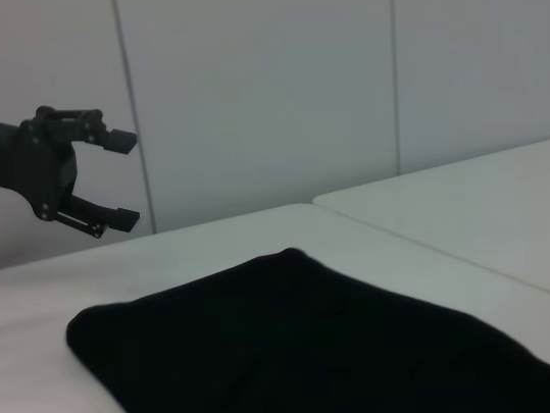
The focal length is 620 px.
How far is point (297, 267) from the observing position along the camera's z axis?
591mm

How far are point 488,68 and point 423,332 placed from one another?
655 mm

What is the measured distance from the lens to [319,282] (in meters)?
0.56

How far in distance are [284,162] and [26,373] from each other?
1.594ft

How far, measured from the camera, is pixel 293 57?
0.84 meters

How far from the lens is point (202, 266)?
0.66 m

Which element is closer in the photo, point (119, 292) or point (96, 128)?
point (96, 128)

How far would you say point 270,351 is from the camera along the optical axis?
460 mm

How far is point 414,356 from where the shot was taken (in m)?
0.44

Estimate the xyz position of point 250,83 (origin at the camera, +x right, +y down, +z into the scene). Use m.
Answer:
(-0.033, -0.165, 0.825)

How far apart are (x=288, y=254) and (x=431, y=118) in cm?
45.9

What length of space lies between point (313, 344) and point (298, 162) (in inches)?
17.83

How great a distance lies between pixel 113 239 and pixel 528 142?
0.72 m

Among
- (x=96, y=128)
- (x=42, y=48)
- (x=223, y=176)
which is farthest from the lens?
(x=223, y=176)

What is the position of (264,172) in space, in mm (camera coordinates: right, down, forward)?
(-14, -47, 866)

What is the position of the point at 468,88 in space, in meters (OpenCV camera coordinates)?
(0.310, -0.190, 0.985)

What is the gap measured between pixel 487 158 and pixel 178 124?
520mm

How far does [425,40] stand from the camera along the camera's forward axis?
36.53 inches

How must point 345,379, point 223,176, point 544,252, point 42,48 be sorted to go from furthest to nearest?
point 223,176 > point 42,48 > point 544,252 > point 345,379

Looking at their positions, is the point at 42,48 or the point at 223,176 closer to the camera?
the point at 42,48

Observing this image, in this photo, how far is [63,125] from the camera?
493 mm

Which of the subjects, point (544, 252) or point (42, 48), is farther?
point (42, 48)

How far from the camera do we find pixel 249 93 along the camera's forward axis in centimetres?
82.7
